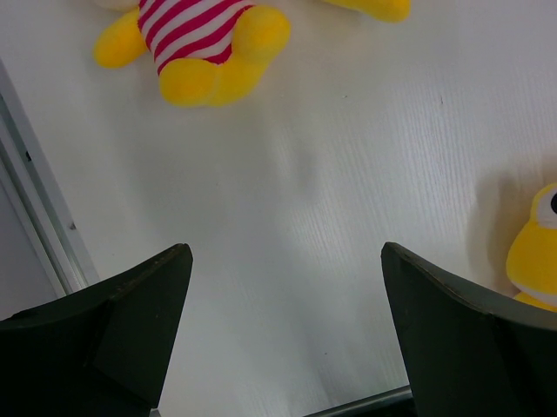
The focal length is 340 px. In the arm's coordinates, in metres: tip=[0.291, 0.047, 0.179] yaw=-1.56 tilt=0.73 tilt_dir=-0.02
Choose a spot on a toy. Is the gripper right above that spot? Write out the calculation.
Toy: pixel (531, 261)
Going straight down, the gripper lands at: (282, 204)
Error right in the image ≈ 0.212 m
Error up in the image ≈ -0.046 m
Image right, in the arm's axes = (cos(yaw), sin(yaw)) = (cos(-1.56), sin(-1.56)) = (0.011, -1.000)
Image up, in the arm's axes = (-sin(yaw), cos(yaw)) = (1.000, 0.011)
Move = error right · image right + error up · image up = 0.212 · (0.011, -1.000) + (-0.046) · (1.000, 0.011) = (-0.044, -0.213) m
New position = tip + move = (0.291, 0.047) + (-0.044, -0.213) = (0.247, -0.166) m
Length of the move = √((-0.044)² + (-0.213)²) = 0.217 m
Lined up (within 0.02 m)? 0.217 ≥ 0.02, so no
